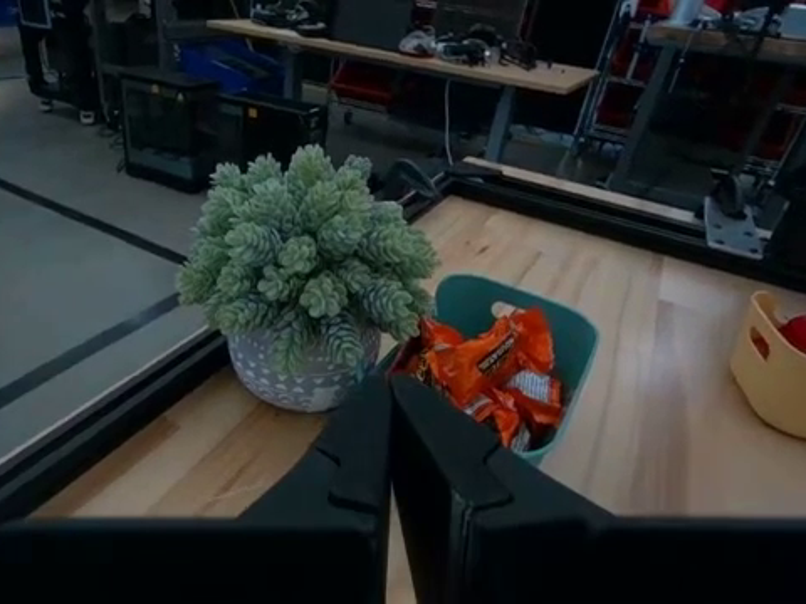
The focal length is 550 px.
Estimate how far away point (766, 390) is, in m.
0.361
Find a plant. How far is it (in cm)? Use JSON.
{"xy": [311, 259], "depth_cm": 26.4}
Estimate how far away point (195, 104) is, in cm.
263.3
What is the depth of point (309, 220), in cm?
27.3
